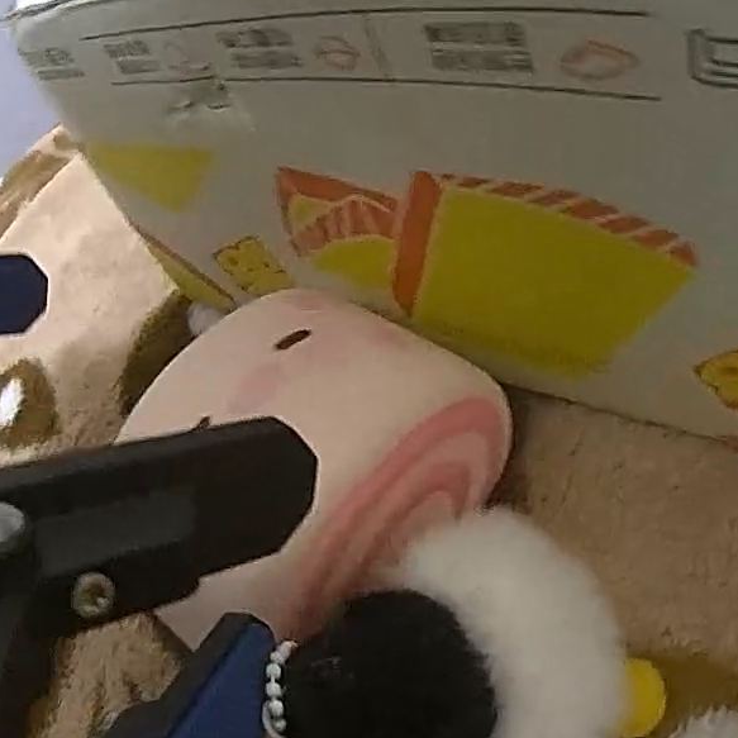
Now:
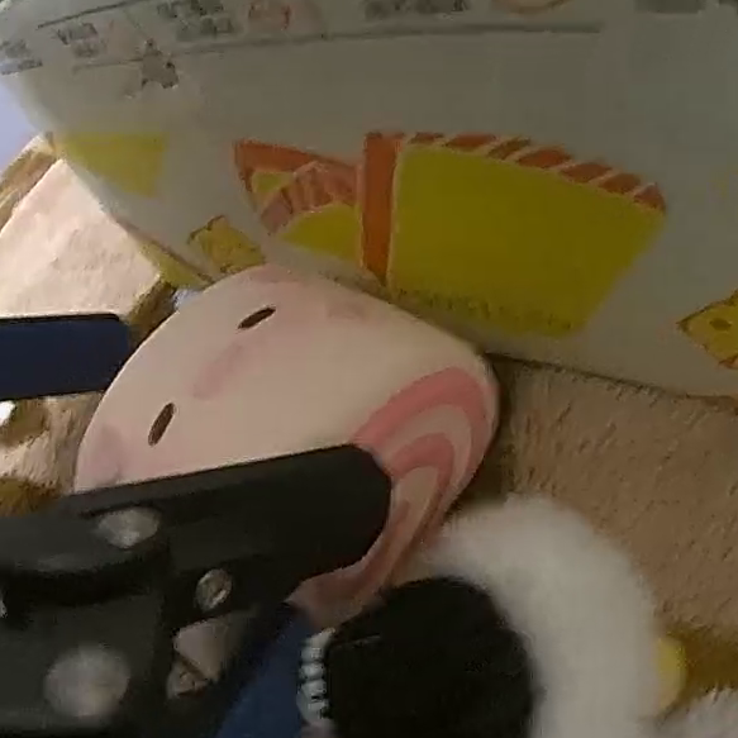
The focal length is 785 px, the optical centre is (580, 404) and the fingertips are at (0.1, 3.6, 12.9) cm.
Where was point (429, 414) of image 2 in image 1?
[452, 441]
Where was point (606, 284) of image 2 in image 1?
[630, 328]
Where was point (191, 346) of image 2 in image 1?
[226, 363]
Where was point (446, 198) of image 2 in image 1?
[483, 238]
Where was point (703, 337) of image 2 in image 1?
[714, 381]
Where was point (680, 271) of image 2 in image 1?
[700, 320]
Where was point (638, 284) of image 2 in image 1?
[659, 329]
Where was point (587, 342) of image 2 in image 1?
[604, 380]
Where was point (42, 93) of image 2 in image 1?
[79, 101]
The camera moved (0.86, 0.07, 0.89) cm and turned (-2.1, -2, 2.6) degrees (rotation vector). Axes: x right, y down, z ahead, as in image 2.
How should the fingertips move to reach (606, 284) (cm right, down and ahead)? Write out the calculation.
In image 1: (630, 328)
Lens distortion: small
With the camera's turn undone = (630, 328) rotated by (2.1, 2, -2.6) degrees = (654, 296)
Parallax in x = 654 − 606 = 48 px
Pixels from centre = 654 − 580 = 74 px
Depth = (focal length × move right − pixels from centre × move ahead) / parallax = (785 × 0.86 − 74 × 0.89) / 48 = (675.1 − 65.86) / 48 = 609.24 / 48 = 12.7 cm
Right of the camera = (x − centre x) × depth / focal length = (606 − 580) × 12.7 / 785 = 0.4 cm
Down from the camera = (y − centre y) × depth / focal length = (284 − 404) × 12.7 / 785 = -1.9 cm
From the fingertips = (right, down, depth) − fingertips = (0.4, -1.9, 12.7) − (0.1, 3.6, 12.9) = (0.3, -5.5, -0.2) cm
Is that point where the fingertips would close? no
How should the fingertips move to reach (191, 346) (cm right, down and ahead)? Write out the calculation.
In image 1: (226, 363)
Lens distortion: too large to triangulate
Depth by eye ≈ 12.7 cm
Right of the camera ≈ -6.9 cm
Down from the camera ≈ -1.0 cm
From the fingertips = (right, down, depth) − fingertips = (-6.9, -1.0, 12.7) − (0.1, 3.6, 12.9) = (-7.0, -4.6, -0.2) cm
Is that point where the fingertips would close? no
